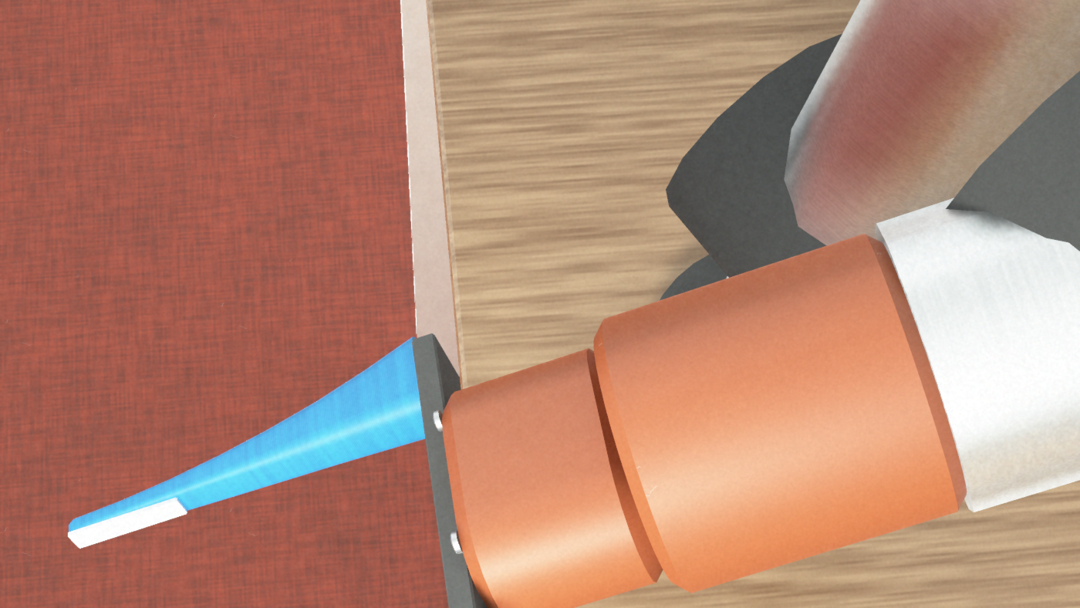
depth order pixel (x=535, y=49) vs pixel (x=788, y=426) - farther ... pixel (x=535, y=49)
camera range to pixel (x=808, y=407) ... 37.6 cm
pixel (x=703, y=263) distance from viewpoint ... 77.1 cm
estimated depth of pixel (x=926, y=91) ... 50.2 cm
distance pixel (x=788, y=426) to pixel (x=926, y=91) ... 16.1 cm
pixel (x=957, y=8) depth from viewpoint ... 47.4 cm
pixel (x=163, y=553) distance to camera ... 149.4 cm
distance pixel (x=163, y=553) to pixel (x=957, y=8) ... 113.8 cm
